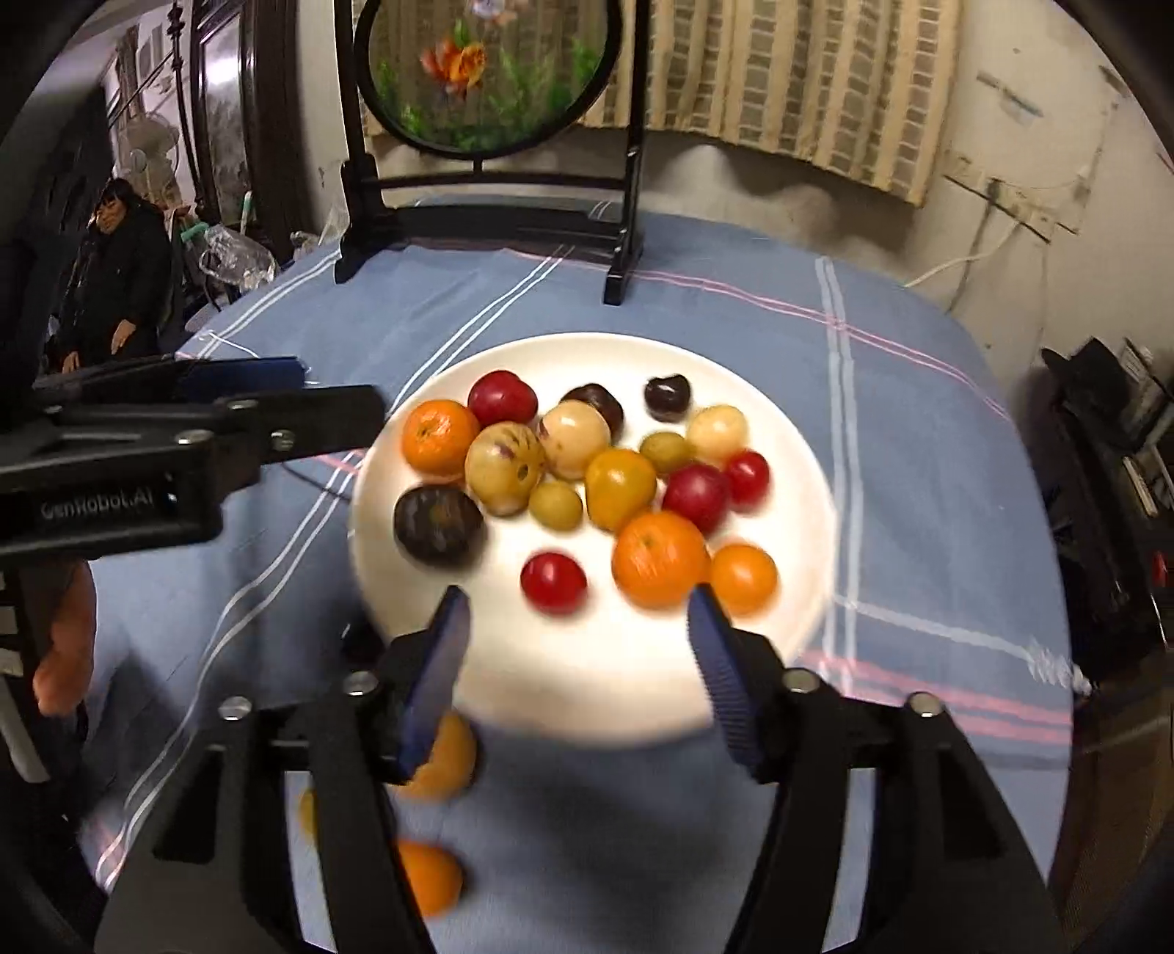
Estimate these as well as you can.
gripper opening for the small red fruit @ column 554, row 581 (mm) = 30
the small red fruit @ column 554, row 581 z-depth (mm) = 191
